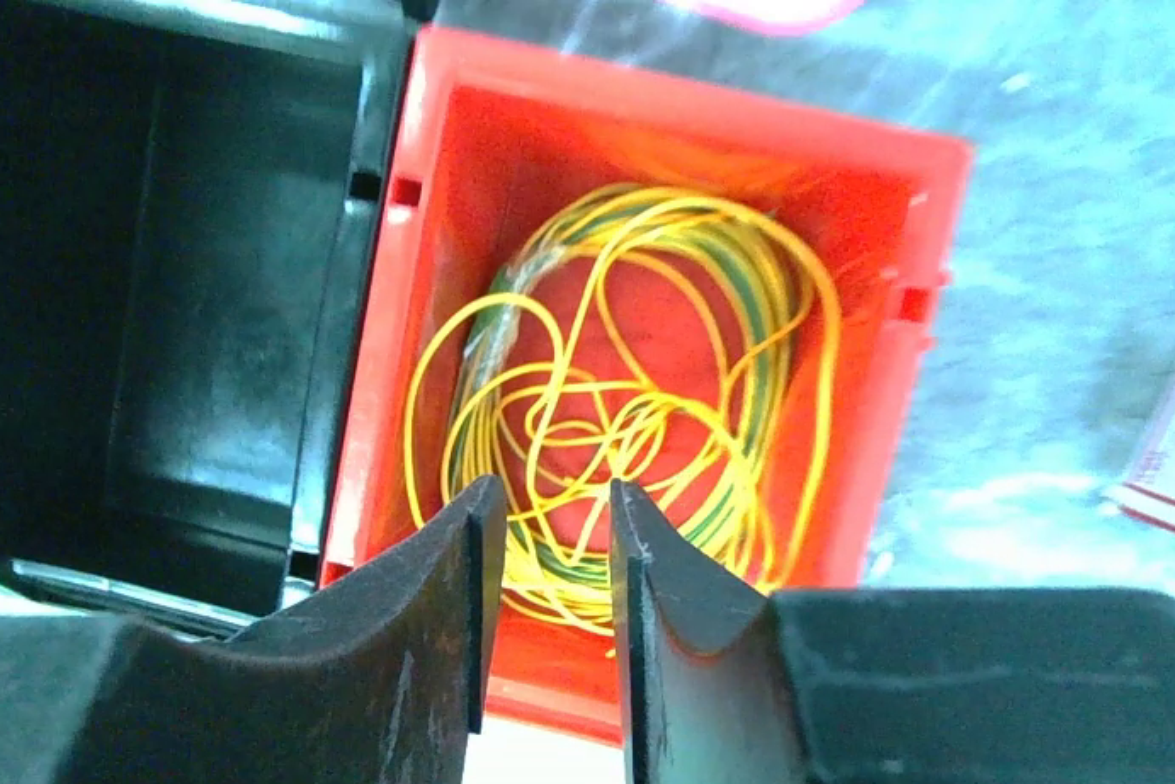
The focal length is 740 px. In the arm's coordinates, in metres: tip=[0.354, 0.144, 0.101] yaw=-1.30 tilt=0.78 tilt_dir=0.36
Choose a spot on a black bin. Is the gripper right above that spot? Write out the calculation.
Black bin: pixel (138, 143)
Going straight down, the gripper lands at: (592, 438)
Error right in the image ≈ -0.146 m
Error up in the image ≈ 0.095 m
Image right, in the arm's axes = (cos(yaw), sin(yaw)) = (cos(-1.30), sin(-1.30)) = (0.267, -0.964)
Image up, in the arm's axes = (-sin(yaw), cos(yaw)) = (0.964, 0.267)
Move = error right * image right + error up * image up = -0.146 * (0.267, -0.964) + 0.095 * (0.964, 0.267) = (0.053, 0.166) m
Goal = tip + move = (0.354, 0.144) + (0.053, 0.166) = (0.407, 0.310) m
Distance to move = sqrt(0.053^2 + 0.166^2) = 0.174 m
Lined up (within 0.02 m)? 0.174 >= 0.02, so no
